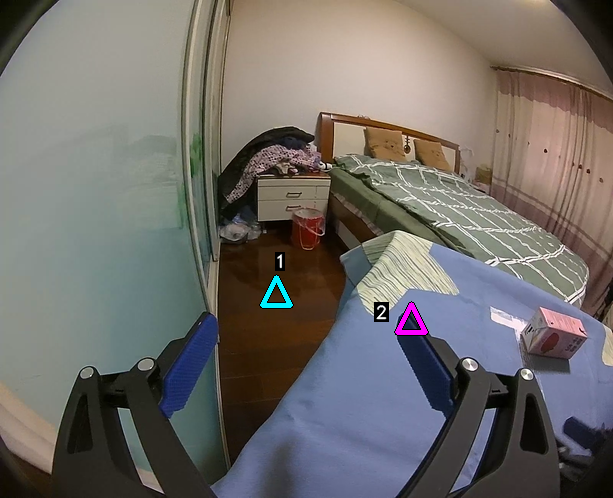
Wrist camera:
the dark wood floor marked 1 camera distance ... 138.6 centimeters.
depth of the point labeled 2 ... 9.6 centimeters.
